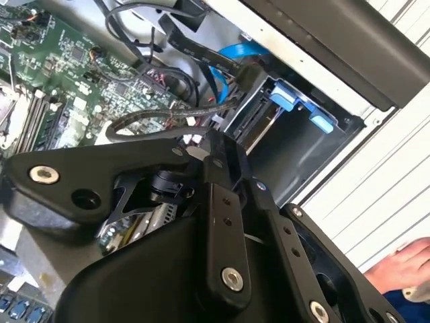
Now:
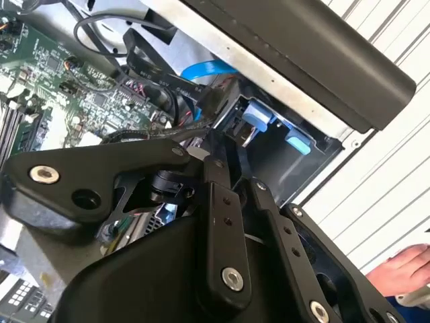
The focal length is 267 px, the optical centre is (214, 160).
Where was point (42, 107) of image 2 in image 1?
[65, 96]
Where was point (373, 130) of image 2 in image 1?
[394, 108]
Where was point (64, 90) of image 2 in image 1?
[88, 79]
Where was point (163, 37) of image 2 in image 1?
[190, 25]
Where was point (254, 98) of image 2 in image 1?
[281, 79]
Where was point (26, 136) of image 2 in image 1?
[49, 124]
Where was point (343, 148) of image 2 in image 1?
[365, 125]
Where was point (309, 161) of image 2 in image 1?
[329, 142]
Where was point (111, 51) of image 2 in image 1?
[134, 42]
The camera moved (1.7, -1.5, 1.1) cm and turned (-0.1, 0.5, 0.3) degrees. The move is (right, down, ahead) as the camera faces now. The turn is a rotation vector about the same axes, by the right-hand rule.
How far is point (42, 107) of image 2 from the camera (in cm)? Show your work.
Match in image 1: (65, 96)
Lens distortion: small
Corrected for the turn = (65, 96) rotated by (0.1, -0.5, -0.3) degrees = (62, 96)
Shift in x = 62 - 42 = 20 px
Pixels from centre = 62 - 214 = -152 px
Depth = (focal length · move right - pixels from centre · move ahead) / shift = (267 · 1.7 - (-152) · 1.1) / 20 = (453.9 - (-167.2)) / 20 = 621.1 / 20 = 31.1 cm
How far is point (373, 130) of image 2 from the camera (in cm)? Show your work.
Match in image 1: (394, 108)
Lens distortion: small
Corrected for the turn = (394, 108) rotated by (0.1, -0.5, -0.3) degrees = (390, 107)
Shift in y = 107 - 130 = -23 px
Pixels from centre = 107 - 160 = -53 px
Depth = (focal length · move down - pixels from centre · move ahead) / shift = (267 · (-1.5) - (-53) · 1.1) / (-23) = (-400.5 - (-58.3)) / (-23) = -342.2 / (-23) = 14.9 cm
